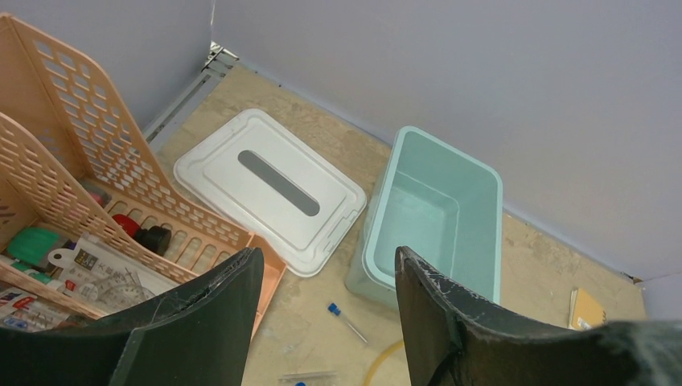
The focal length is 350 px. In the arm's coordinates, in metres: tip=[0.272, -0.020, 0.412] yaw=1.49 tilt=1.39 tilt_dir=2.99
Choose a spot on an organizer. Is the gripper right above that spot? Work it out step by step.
Organizer: pixel (71, 140)
Where the gripper would land: (232, 357)
Offset right in the image ~ -0.238 m
Offset up in the image ~ 0.221 m
Image right, in the arm's axes = (cos(yaw), sin(yaw)) = (cos(1.49), sin(1.49)) = (0.081, 0.997)
Image up, in the arm's axes = (-sin(yaw), cos(yaw)) = (-0.997, 0.081)
Move = offset right * image right + offset up * image up = -0.238 * (0.081, 0.997) + 0.221 * (-0.997, 0.081) = (-0.240, -0.219) m
Target = tip + move = (0.272, -0.020) + (-0.240, -0.219) = (0.032, -0.239) m
Length of the move = sqrt((-0.240)**2 + (-0.219)**2) = 0.325 m
Lined up (within 0.02 m)? 0.325 >= 0.02, so no
